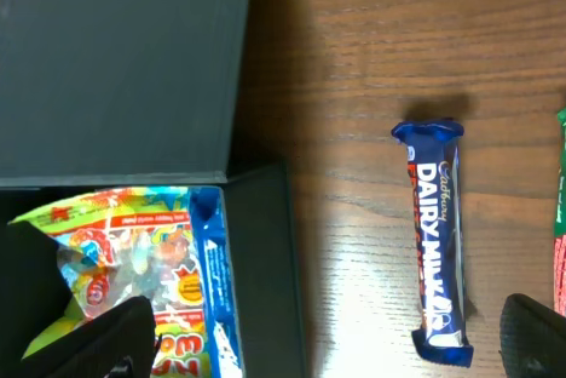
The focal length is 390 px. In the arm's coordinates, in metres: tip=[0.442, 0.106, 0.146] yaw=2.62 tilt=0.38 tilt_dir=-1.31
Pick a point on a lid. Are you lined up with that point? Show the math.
Lid: at (100, 98)
Spot straight below the gripper: (390, 199)
Error right in the picture ≈ -0.155 m
Error up in the picture ≈ 0.060 m
Picture right, in the arm's axes = (cos(yaw), sin(yaw)) = (cos(2.62), sin(2.62)) = (-0.867, 0.498)
Picture up, in the arm's axes = (-sin(yaw), cos(yaw)) = (-0.498, -0.867)
Move = error right · picture right + error up · picture up = -0.155 · (-0.867, 0.498) + 0.060 · (-0.498, -0.867) = (0.105, -0.129) m
New position = tip + move = (0.442, 0.106) + (0.105, -0.129) = (0.547, -0.023) m
Length of the move = √(0.105² + (-0.129)²) = 0.166 m
Lined up (within 0.02 m)? 0.166 ≥ 0.02, so no
